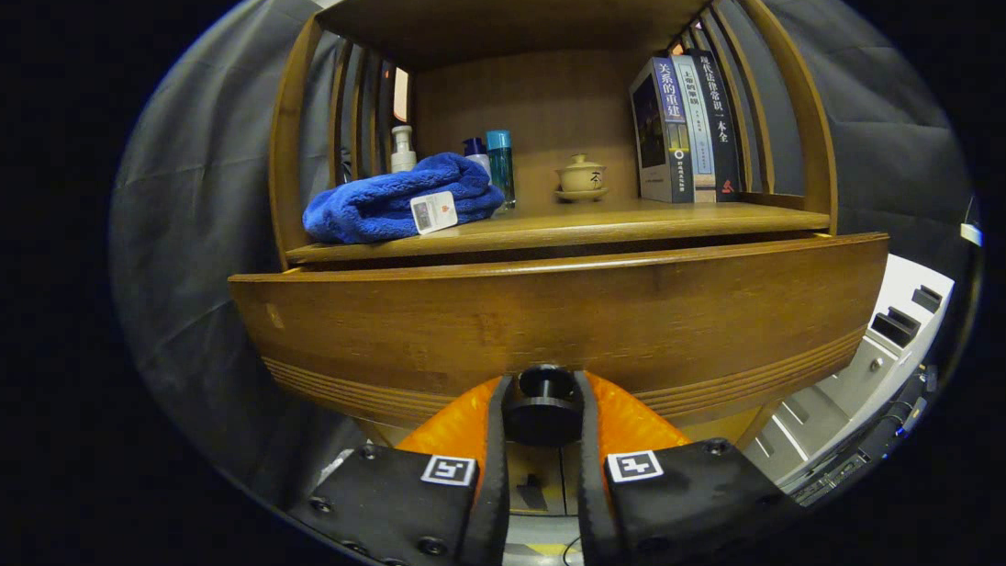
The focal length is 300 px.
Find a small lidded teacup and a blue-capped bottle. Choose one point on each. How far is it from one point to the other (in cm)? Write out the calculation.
Small lidded teacup: at (581, 176), depth ≈ 46.8 cm
Blue-capped bottle: at (499, 164), depth ≈ 46.3 cm
Gap in the image plane ≈ 13.4 cm
Depth gap = 46.8 - 46.3 = 0.5 cm
Total distance = √(gap in the image plane² + depth gap²) = √(13.4² + 0.5²) = 13.4 cm
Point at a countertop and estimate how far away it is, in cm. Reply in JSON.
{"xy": [571, 229], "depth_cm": 21.7}
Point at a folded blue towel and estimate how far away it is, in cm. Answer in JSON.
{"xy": [396, 199], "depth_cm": 23.5}
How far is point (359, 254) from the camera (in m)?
0.23
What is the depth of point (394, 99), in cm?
44.8
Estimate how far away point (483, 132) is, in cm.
54.6
